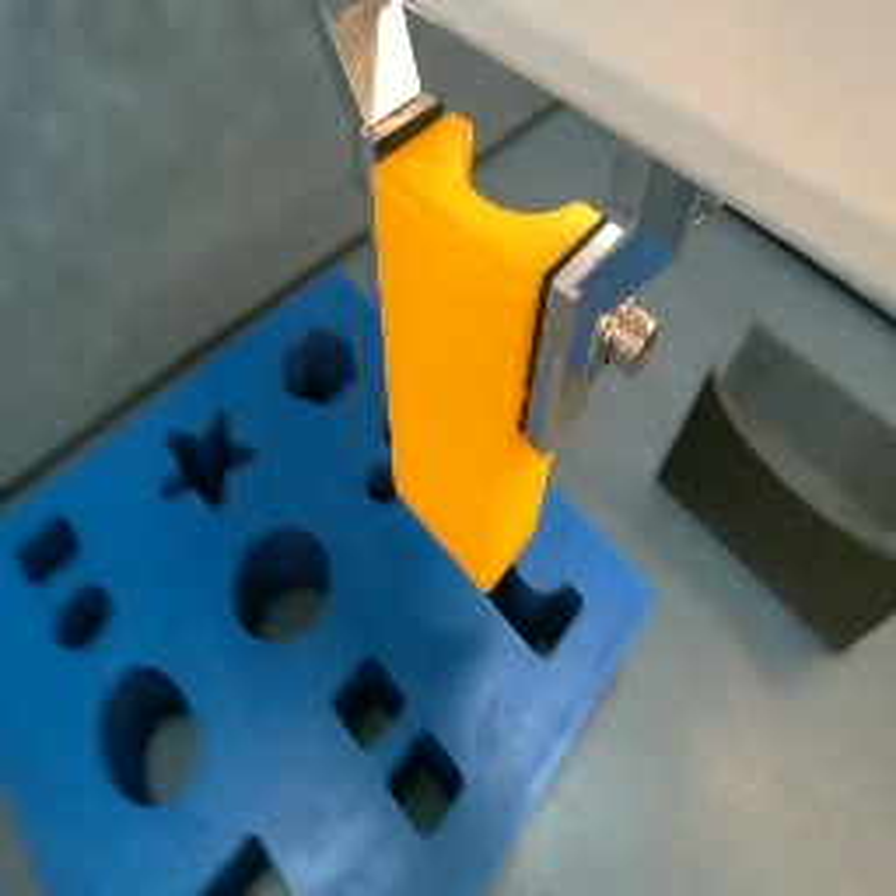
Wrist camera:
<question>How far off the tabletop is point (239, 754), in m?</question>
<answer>Relative to the tabletop, the height of point (239, 754) is 0.049 metres.</answer>
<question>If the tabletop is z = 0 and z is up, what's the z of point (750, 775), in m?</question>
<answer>Point (750, 775) is 0.000 metres above the tabletop.</answer>
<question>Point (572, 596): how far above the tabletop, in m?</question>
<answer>Point (572, 596) is 0.043 metres above the tabletop.</answer>
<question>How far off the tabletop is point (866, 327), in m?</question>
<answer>Point (866, 327) is 0.000 metres above the tabletop.</answer>
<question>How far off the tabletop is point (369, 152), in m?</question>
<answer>Point (369, 152) is 0.199 metres above the tabletop.</answer>
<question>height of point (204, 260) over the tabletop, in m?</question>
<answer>Relative to the tabletop, the height of point (204, 260) is 0.029 metres.</answer>
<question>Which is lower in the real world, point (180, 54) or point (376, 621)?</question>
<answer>Of point (180, 54) and point (376, 621), point (376, 621) is lower.</answer>
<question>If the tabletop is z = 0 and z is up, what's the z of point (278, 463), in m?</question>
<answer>Relative to the tabletop, the height of point (278, 463) is 0.048 metres.</answer>
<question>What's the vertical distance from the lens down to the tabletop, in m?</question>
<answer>The camera is 0.273 metres above the tabletop.</answer>
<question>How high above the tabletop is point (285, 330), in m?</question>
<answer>Point (285, 330) is 0.047 metres above the tabletop.</answer>
